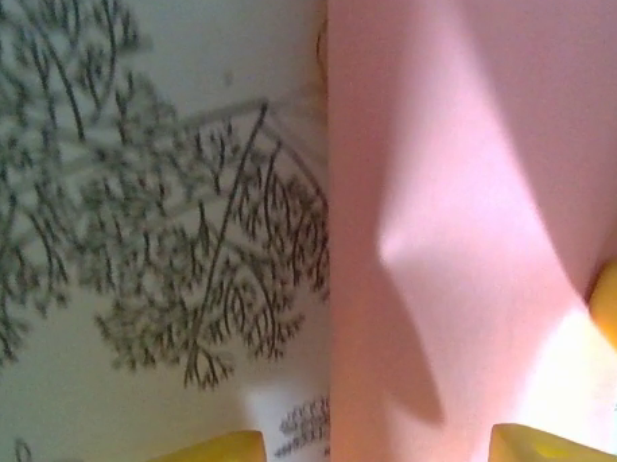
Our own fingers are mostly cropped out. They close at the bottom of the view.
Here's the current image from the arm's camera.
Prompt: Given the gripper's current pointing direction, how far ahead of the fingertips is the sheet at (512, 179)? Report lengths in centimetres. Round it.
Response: 3

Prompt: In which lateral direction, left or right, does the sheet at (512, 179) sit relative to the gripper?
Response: right

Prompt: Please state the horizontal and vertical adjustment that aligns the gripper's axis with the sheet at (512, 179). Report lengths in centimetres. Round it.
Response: 3 right, 4 up

